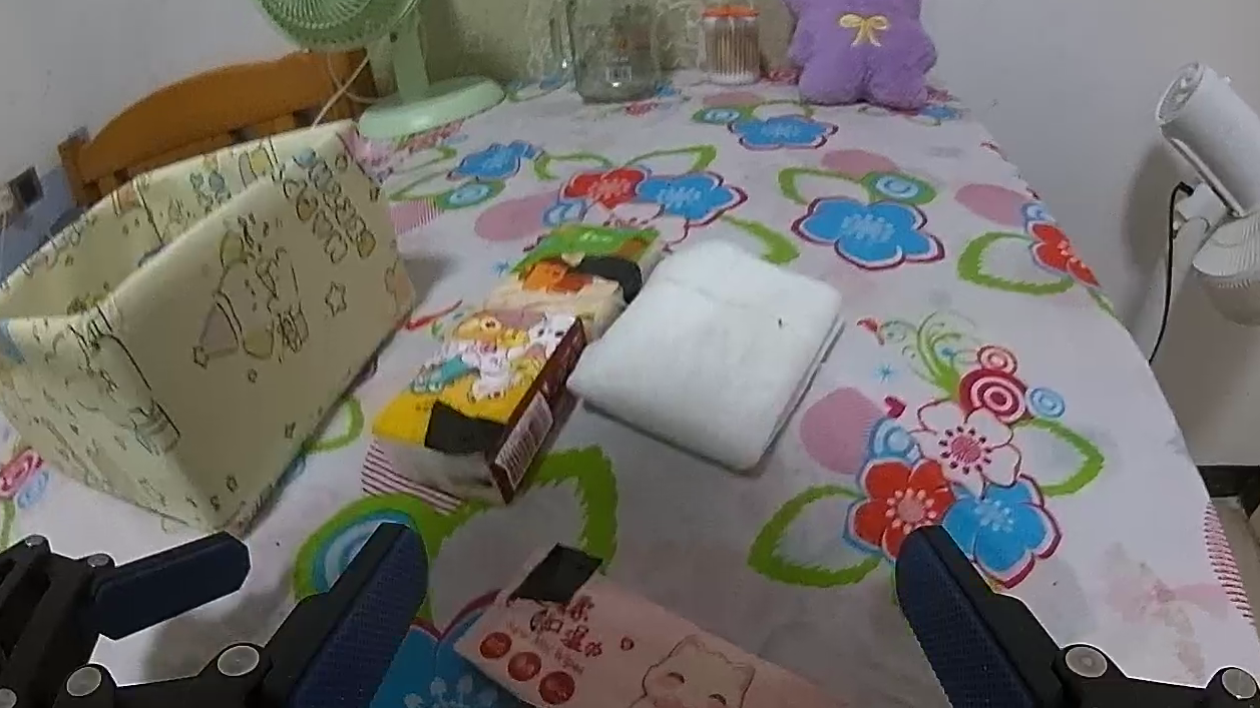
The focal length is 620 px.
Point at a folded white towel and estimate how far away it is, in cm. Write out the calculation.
Pixel: (716, 357)
Opposite edges: (630, 303), (802, 396)
Size in pixels = sqrt((802 - 630)^2 + (396 - 303)^2) = 196 px
Physical size ≈ 6.9 cm
Depth = focal length * physical size / size in pixels = 620 * 6.9 / 196 = 21.8 cm
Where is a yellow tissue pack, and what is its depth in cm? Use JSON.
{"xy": [504, 376], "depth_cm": 20.4}
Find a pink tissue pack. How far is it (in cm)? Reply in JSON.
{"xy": [665, 695], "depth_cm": 12.5}
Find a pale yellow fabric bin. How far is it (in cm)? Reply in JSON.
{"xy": [194, 315], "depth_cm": 15.4}
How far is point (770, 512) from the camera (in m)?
0.177
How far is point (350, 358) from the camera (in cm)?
23.8
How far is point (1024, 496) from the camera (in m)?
0.168
